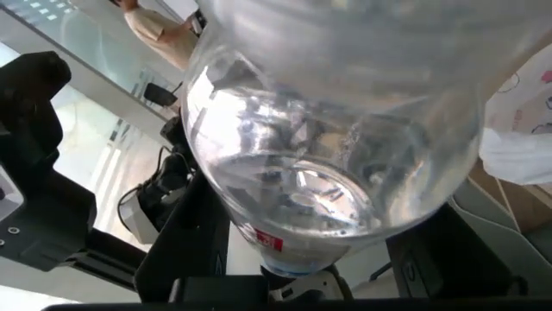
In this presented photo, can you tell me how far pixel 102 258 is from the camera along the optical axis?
0.32m

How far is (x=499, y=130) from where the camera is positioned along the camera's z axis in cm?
51.3

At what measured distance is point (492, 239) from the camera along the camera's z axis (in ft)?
3.21

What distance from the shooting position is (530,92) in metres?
0.50

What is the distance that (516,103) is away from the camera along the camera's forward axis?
20.09 inches

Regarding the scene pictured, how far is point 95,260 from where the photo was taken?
0.32m

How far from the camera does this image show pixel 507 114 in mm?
514
